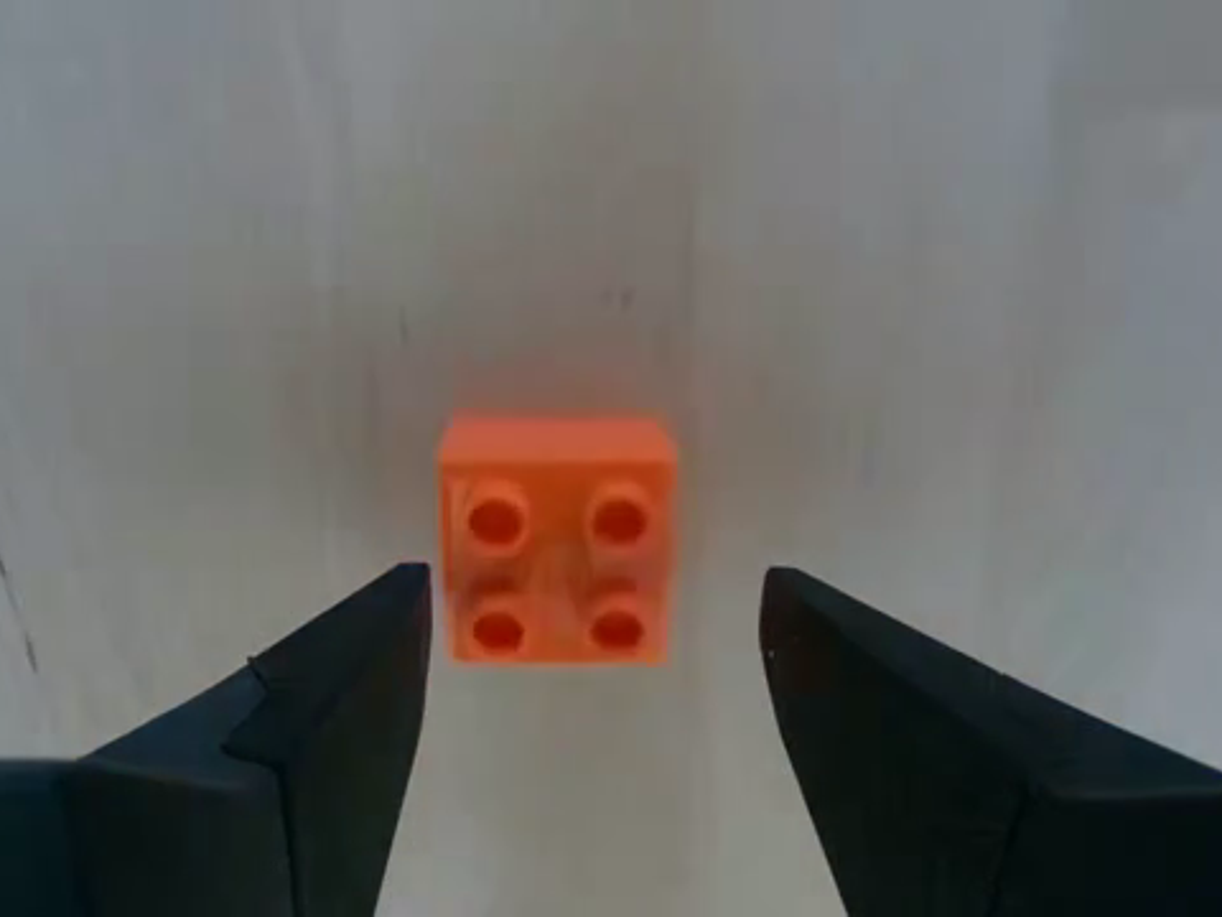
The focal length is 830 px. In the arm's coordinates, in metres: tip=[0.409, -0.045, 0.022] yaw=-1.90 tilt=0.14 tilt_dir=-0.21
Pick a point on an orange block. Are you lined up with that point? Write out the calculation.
Orange block: pixel (556, 485)
Going straight down, the gripper lands at: (598, 609)
Offset right in the picture ≈ -0.006 m
Offset up in the picture ≈ 0.017 m
Picture right, in the arm's axes = (cos(yaw), sin(yaw)) = (cos(-1.90), sin(-1.90)) = (-0.323, -0.946)
Picture up, in the arm's axes = (-sin(yaw), cos(yaw)) = (0.946, -0.323)
Move = offset right · picture right + offset up · picture up = -0.006 · (-0.323, -0.946) + 0.017 · (0.946, -0.323) = (0.018, 0.000) m
New position = tip + move = (0.409, -0.045) + (0.018, 0.000) = (0.427, -0.045) m
Distance to move = √(0.018² + 0.000²) = 0.018 m
Lined up (within 0.02 m)? 0.018 < 0.02, so yes
